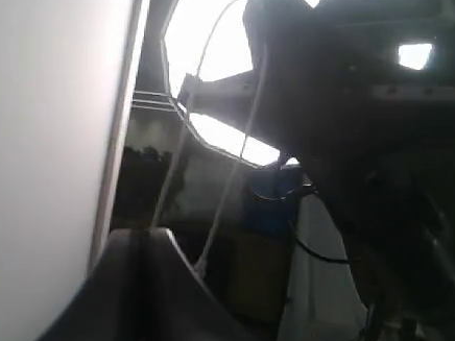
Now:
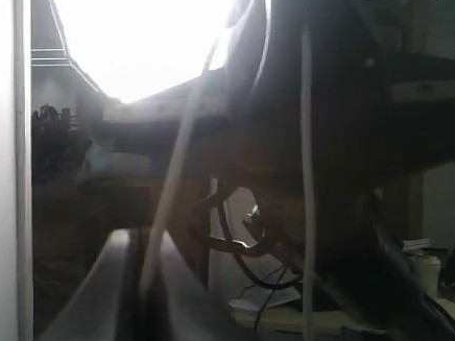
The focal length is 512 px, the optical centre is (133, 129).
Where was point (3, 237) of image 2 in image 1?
[79, 249]
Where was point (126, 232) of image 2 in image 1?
on the gripper
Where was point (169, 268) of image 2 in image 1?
on the gripper
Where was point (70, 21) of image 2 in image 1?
[176, 63]
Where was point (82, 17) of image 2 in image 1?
[189, 60]
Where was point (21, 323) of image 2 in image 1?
hidden
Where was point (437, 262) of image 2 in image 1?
out of view
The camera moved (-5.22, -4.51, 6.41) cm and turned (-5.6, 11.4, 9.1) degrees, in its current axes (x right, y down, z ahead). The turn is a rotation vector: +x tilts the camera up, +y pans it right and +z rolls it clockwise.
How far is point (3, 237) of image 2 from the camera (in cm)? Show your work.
In image 1: (79, 249)
Lens distortion: small
Corrected for the turn = (79, 249) rotated by (5.6, -11.4, -9.1) degrees = (-9, 216)
Disparity in y = 216 − 237 = -21 px
Pixels from centre = 216 − 129 = 87 px
Depth = (focal length × move down − pixels from centre × move ahead) / disparity = (512 × (-4.51) − 87 × 6.41) / (-21) = (-2309.12 − 557.67) / (-21) = -2866.79 / (-21) = 136.5 cm
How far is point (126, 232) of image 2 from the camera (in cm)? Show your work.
In image 1: it moves with the camera, so can't triangulate
Depth ≈ 11.3 cm
